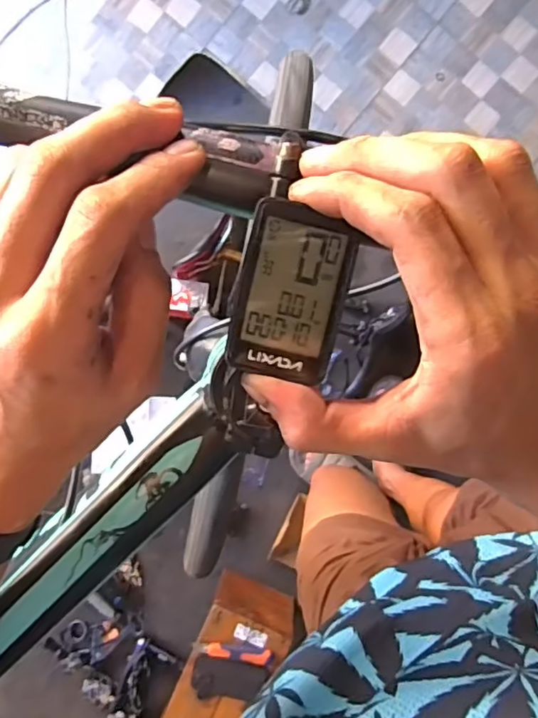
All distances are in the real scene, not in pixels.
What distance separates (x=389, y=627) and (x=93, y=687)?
139.7 cm

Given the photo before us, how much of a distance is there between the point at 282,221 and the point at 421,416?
3.46 inches

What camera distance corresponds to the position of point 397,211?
0.180m

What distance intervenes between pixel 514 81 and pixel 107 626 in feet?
5.652

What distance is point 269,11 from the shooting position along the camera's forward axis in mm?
1394

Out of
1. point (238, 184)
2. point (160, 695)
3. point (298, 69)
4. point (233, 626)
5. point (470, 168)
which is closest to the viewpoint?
point (470, 168)

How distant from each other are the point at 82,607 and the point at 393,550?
1196 millimetres

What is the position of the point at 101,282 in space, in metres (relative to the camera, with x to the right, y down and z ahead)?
(-0.056, -0.026, 0.190)

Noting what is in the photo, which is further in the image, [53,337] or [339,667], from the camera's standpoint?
[339,667]

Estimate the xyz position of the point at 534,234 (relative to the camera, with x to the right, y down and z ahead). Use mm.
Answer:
(91, -43, 195)

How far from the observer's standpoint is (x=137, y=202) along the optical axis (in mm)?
190

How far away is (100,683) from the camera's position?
151.3 centimetres

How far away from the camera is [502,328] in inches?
7.22

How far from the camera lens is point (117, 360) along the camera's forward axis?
22.2 centimetres

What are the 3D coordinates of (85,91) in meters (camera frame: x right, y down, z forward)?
(-0.461, -0.672, 1.424)

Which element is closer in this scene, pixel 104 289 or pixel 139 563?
pixel 104 289

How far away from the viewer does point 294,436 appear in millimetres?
211

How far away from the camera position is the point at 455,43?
1.359m

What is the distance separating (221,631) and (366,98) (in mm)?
1298

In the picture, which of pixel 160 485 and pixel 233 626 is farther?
pixel 233 626

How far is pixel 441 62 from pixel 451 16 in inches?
4.59

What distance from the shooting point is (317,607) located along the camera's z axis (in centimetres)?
67.1

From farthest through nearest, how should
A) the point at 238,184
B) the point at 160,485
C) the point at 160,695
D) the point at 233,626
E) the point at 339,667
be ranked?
1. the point at 160,695
2. the point at 233,626
3. the point at 339,667
4. the point at 160,485
5. the point at 238,184
